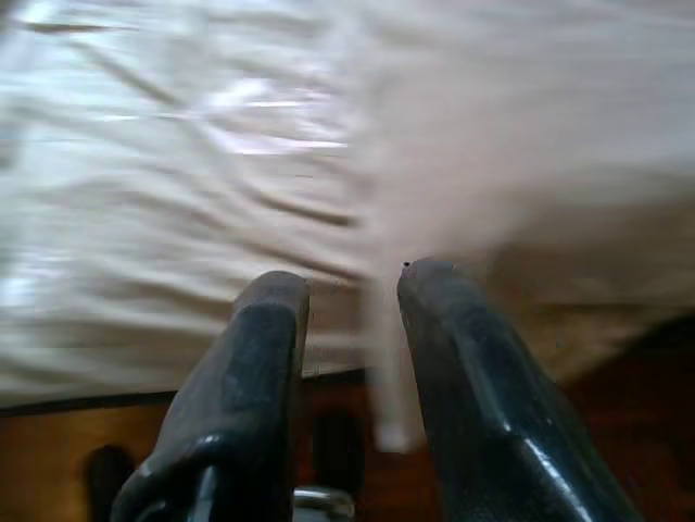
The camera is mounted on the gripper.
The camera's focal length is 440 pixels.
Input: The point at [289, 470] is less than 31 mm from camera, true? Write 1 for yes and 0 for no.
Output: 0
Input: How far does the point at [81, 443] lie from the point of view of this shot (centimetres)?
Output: Approximately 88 cm
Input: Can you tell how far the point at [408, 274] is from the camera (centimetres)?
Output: Approximately 9 cm
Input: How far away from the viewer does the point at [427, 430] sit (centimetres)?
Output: Approximately 8 cm
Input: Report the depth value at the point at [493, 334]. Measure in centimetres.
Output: Approximately 6 cm
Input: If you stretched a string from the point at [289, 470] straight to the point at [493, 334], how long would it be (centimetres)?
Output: Approximately 4 cm
